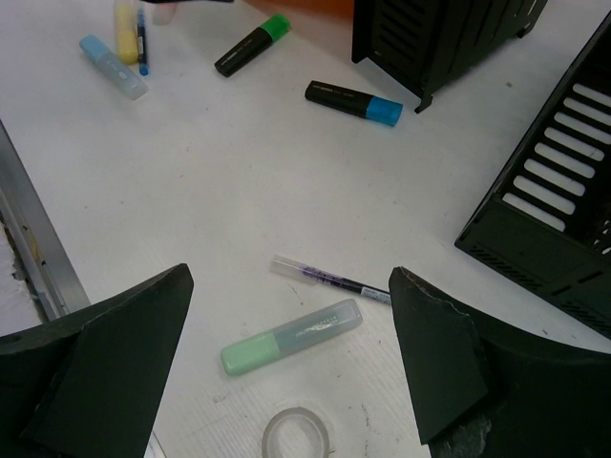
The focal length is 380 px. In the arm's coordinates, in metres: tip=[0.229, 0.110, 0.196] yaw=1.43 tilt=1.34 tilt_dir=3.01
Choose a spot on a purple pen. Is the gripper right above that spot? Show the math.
Purple pen: pixel (283, 266)
Spot straight below the gripper: (306, 348)
Error right in the image ≈ -0.022 m
Error up in the image ≈ 0.074 m
Image right, in the arm's axes = (cos(yaw), sin(yaw)) = (cos(1.43), sin(1.43)) = (0.140, 0.990)
Image up, in the arm's axes = (-sin(yaw), cos(yaw)) = (-0.990, 0.140)
Move = error right · image right + error up · image up = -0.022 · (0.140, 0.990) + 0.074 · (-0.990, 0.140) = (-0.076, -0.011) m
Target = tip + move = (0.229, 0.110) + (-0.076, -0.011) = (0.153, 0.099) m
Length of the move = √((-0.076)² + (-0.011)²) = 0.077 m
Lined up (within 0.02 m)? 0.077 ≥ 0.02, so no
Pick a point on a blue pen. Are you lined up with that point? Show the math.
Blue pen: pixel (143, 56)
Spot straight below the gripper: (306, 348)
Error right in the image ≈ -0.200 m
Error up in the image ≈ 0.343 m
Image right, in the arm's axes = (cos(yaw), sin(yaw)) = (cos(1.43), sin(1.43)) = (0.140, 0.990)
Image up, in the arm's axes = (-sin(yaw), cos(yaw)) = (-0.990, 0.140)
Move = error right · image right + error up · image up = -0.200 · (0.140, 0.990) + 0.343 · (-0.990, 0.140) = (-0.368, -0.150) m
Target = tip + move = (0.229, 0.110) + (-0.368, -0.150) = (-0.139, -0.040) m
Length of the move = √((-0.368)² + (-0.150)²) = 0.397 m
Lined up (within 0.02 m)? 0.397 ≥ 0.02, so no
